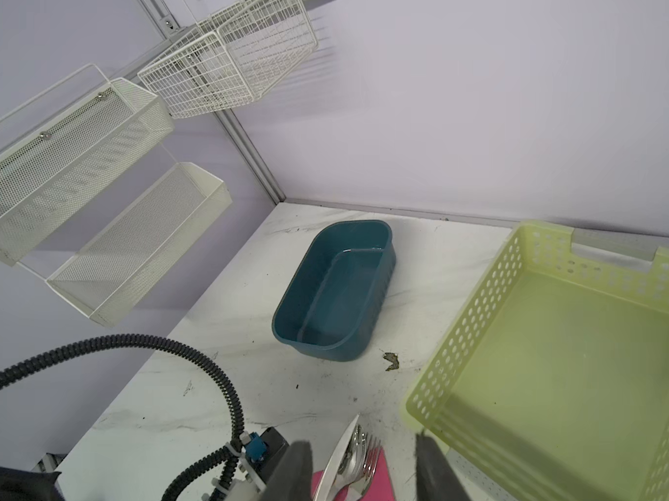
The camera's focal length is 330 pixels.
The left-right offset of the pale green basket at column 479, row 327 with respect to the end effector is 16.3 centimetres right.
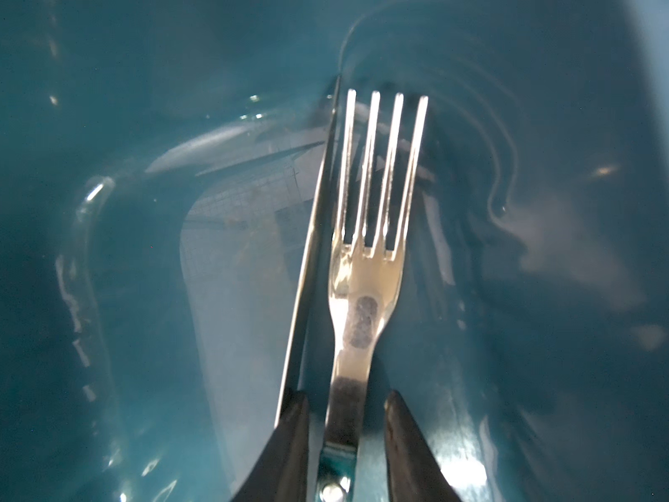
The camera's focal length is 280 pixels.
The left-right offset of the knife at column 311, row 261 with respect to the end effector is 1.2 centimetres left.
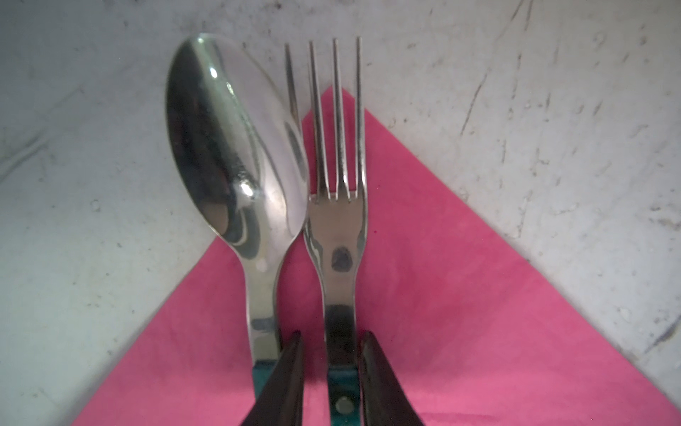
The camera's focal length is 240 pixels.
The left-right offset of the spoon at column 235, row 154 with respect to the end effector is 2.6 centimetres left.
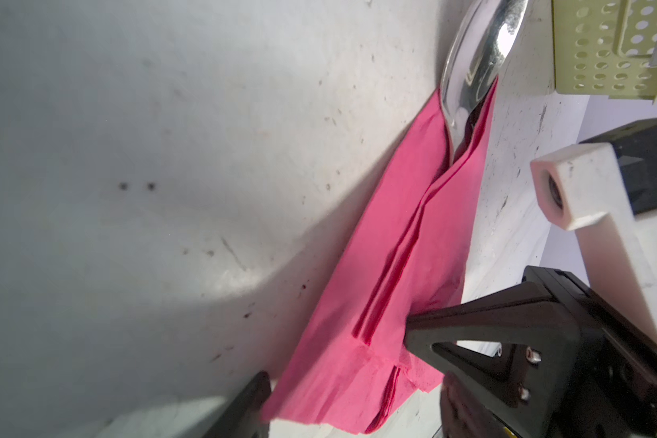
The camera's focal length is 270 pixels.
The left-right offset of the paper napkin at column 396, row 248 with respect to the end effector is 1.9 centimetres right.
